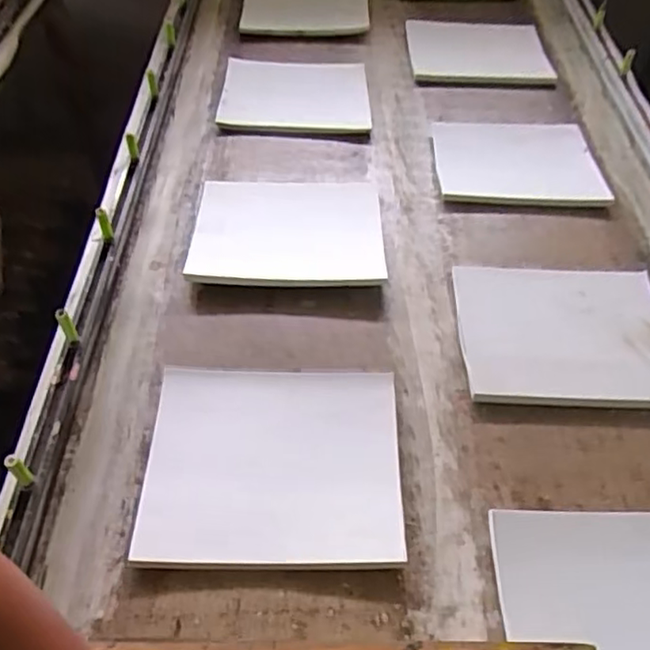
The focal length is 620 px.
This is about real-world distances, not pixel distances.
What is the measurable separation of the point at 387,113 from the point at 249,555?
80.0cm

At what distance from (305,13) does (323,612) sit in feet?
3.574

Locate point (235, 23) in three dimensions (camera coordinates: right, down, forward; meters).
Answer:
(-0.170, -0.563, 1.243)

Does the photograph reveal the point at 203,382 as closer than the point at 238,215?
Yes

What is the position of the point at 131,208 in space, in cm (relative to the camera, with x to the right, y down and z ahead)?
(-27.9, -16.2, 91.8)

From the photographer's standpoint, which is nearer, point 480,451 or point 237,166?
point 480,451

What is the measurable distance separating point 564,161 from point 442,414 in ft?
1.659

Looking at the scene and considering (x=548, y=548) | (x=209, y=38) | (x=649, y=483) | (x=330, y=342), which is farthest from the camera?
(x=209, y=38)

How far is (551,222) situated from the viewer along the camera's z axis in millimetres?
929

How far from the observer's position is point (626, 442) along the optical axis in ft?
2.274

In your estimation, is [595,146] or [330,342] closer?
[330,342]

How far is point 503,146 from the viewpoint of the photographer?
40.74 inches

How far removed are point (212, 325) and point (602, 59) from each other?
904 mm

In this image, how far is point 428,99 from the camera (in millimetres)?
1132

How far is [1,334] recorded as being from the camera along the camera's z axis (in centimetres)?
129.8

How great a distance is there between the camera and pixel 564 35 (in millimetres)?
1228

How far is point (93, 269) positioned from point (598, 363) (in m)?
0.636

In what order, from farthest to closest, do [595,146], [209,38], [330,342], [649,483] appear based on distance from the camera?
[209,38], [595,146], [330,342], [649,483]

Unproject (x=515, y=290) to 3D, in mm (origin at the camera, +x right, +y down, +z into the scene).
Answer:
(251, -40, 831)

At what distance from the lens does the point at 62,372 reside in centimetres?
69.3

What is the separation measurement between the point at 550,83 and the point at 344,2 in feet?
1.417

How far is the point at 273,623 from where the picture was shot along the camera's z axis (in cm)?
55.7

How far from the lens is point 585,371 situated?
73.9 cm
